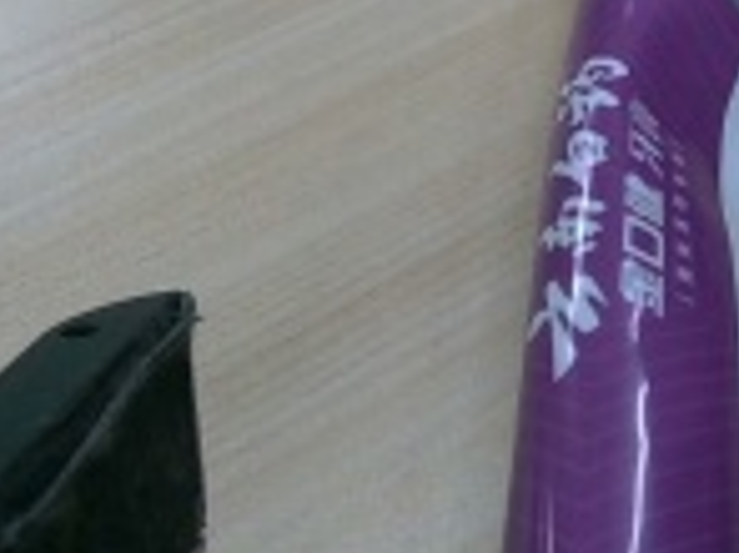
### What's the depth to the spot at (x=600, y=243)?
137mm.

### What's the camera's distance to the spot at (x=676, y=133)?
153mm.

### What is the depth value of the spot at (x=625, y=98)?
152mm.

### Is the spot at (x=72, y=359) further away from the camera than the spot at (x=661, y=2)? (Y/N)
N.

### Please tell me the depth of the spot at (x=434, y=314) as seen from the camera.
165mm.

